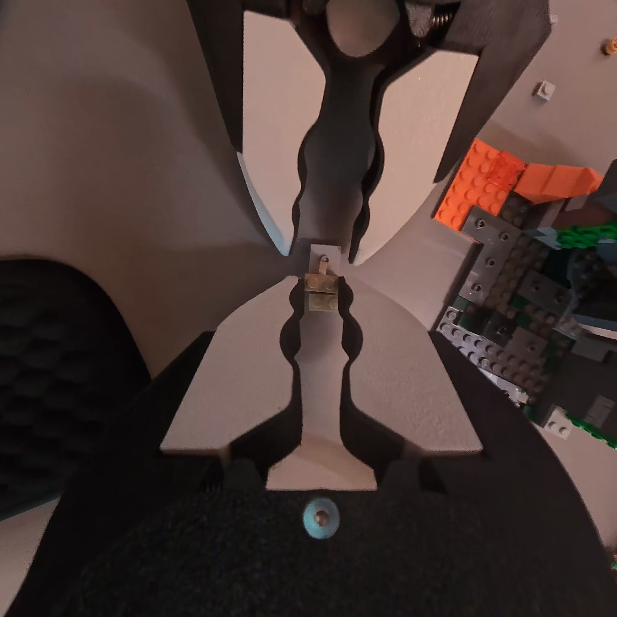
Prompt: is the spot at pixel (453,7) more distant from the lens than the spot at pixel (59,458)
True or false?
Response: False

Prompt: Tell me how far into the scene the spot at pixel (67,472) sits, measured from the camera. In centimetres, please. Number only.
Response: 16.9

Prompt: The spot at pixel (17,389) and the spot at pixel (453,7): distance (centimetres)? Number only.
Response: 23.7

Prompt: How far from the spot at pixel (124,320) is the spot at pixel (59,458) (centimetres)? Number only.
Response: 7.6

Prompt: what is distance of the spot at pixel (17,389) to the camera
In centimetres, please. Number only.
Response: 16.1

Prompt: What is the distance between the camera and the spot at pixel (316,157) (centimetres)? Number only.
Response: 16.6

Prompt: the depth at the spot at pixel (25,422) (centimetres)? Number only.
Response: 16.4

